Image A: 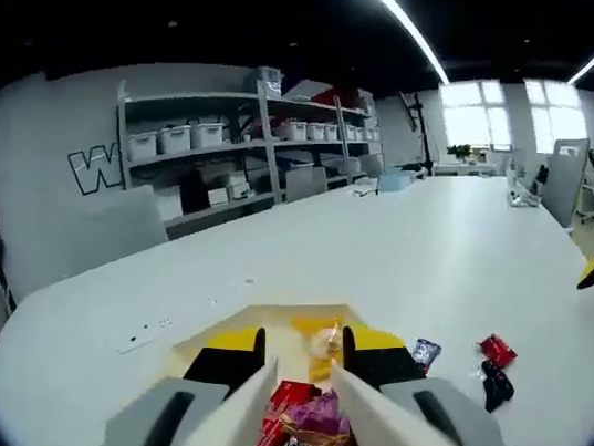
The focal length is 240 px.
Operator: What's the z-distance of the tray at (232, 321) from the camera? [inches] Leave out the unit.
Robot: 9.2
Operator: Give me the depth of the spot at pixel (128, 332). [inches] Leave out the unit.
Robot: 10.1
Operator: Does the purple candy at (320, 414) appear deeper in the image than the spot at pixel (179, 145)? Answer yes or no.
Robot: No
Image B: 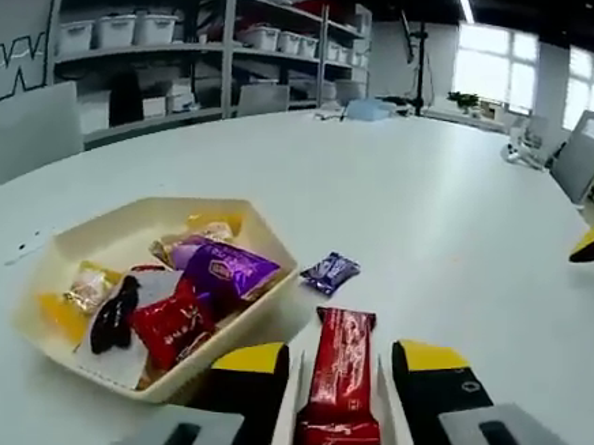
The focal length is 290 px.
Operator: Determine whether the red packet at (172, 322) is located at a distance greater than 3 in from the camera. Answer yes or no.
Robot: Yes
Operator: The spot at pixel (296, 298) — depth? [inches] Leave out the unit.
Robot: 7.4
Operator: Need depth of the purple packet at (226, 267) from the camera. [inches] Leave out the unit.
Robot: 5.9
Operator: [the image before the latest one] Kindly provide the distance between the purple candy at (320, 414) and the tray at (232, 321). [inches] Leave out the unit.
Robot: 5.9
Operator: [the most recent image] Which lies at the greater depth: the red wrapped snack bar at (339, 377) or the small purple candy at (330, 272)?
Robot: small purple candy
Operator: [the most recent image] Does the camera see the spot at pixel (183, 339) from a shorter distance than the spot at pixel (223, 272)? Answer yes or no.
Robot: Yes
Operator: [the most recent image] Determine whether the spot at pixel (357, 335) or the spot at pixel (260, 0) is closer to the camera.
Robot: spot at pixel (357, 335)
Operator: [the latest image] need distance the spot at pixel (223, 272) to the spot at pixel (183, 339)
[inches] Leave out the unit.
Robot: 1.7
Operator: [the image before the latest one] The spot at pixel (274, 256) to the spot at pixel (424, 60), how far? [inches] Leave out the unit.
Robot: 187.4
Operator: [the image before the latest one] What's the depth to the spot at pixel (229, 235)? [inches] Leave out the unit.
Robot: 29.0
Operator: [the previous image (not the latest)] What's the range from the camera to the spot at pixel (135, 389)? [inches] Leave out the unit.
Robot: 6.1
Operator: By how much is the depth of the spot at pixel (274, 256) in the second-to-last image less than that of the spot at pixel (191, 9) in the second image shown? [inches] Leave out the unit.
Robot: 61.6
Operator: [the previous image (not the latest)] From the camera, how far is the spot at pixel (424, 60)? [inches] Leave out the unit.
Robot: 122.7
